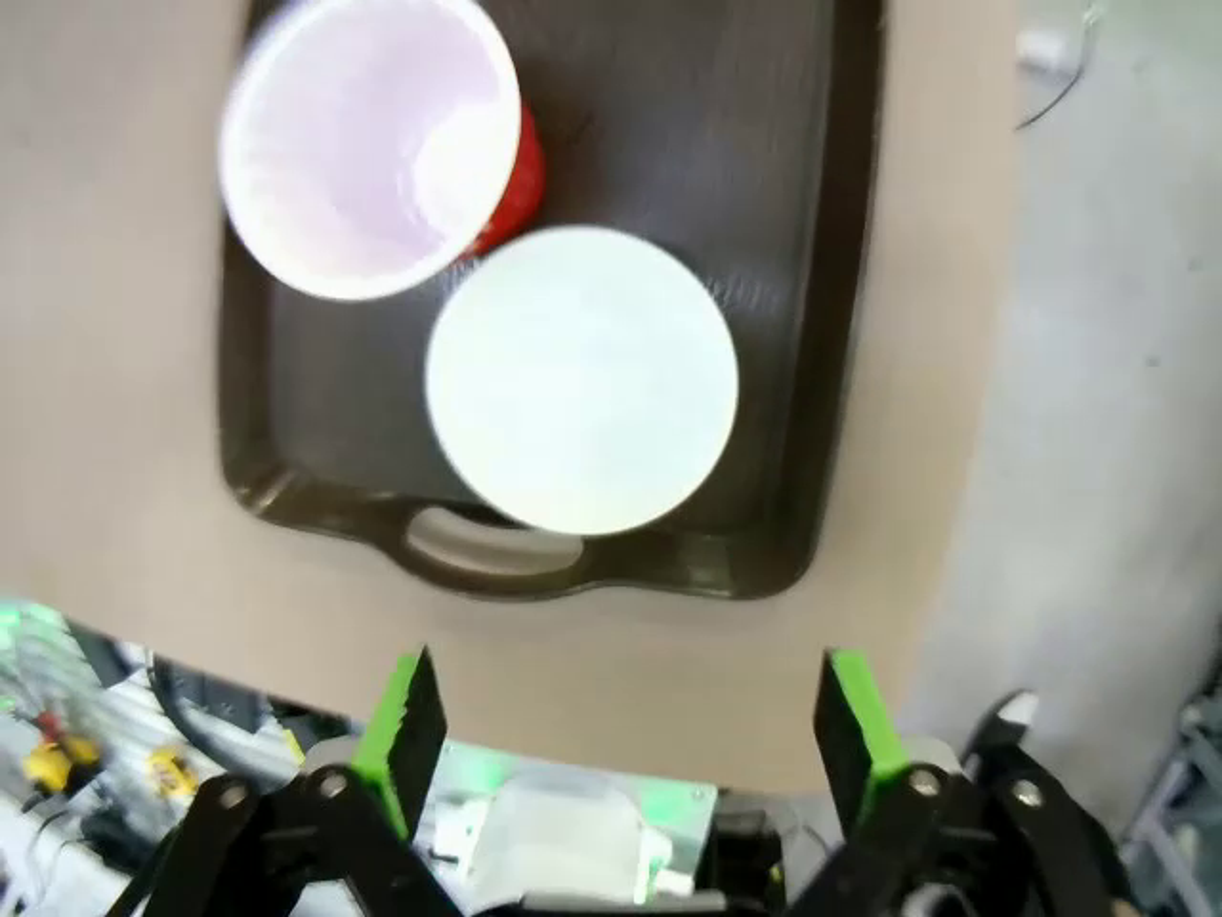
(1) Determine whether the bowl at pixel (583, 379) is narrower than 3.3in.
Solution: No
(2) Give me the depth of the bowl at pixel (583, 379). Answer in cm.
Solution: 25.2cm
